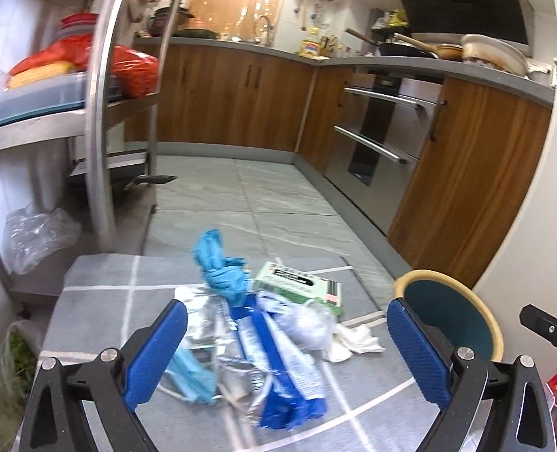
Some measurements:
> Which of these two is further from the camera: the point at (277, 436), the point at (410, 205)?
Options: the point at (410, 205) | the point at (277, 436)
the point at (410, 205)
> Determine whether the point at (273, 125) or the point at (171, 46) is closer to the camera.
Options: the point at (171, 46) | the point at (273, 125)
the point at (171, 46)
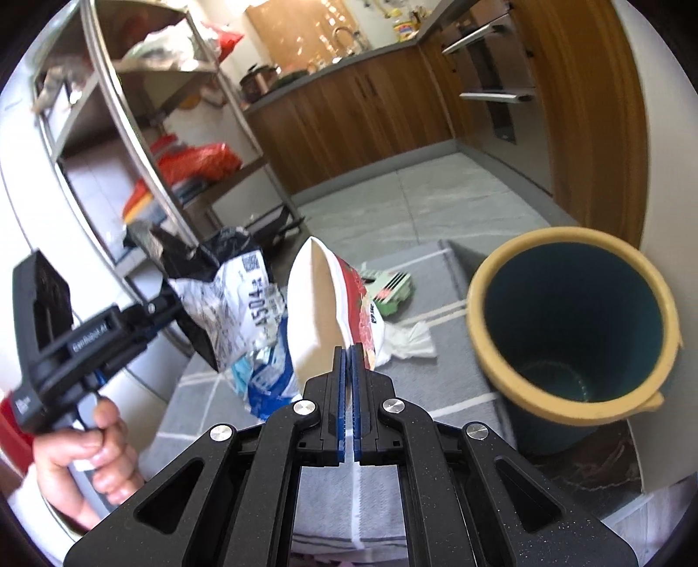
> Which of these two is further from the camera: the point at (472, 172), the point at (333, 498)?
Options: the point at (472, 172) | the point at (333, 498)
the point at (472, 172)
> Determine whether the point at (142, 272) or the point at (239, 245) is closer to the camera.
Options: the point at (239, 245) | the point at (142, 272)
the point at (239, 245)
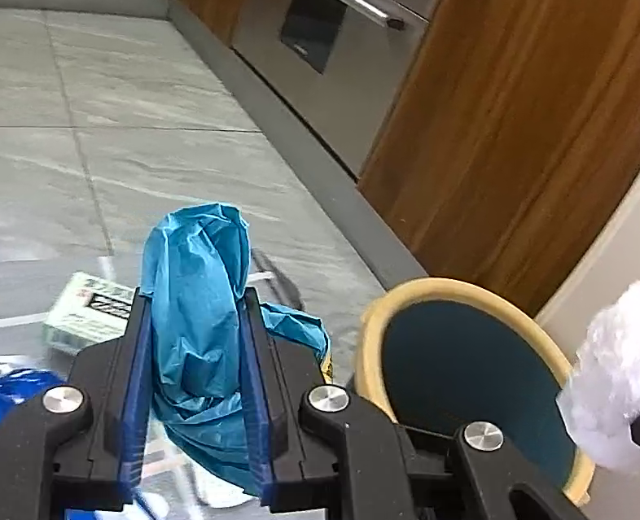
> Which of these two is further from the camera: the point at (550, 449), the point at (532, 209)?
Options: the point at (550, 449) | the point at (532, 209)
the point at (532, 209)
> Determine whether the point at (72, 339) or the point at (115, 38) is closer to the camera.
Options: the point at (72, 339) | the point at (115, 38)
the point at (72, 339)
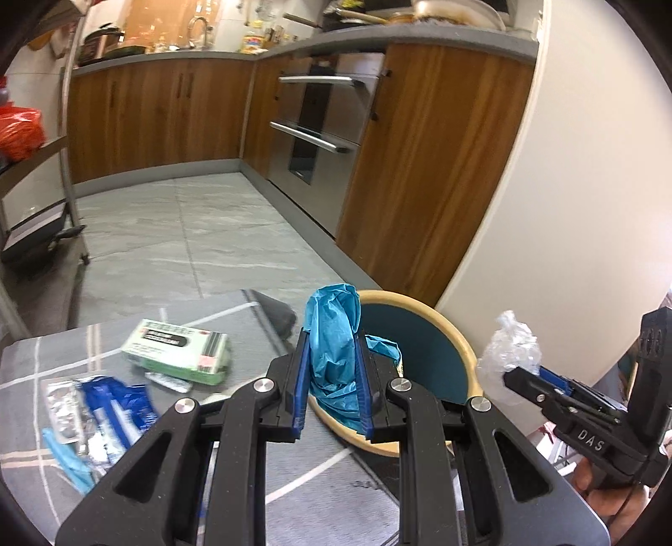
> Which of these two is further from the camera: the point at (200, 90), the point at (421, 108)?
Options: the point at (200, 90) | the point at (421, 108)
the point at (200, 90)
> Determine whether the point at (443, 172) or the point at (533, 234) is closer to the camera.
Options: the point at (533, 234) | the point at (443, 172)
the point at (533, 234)
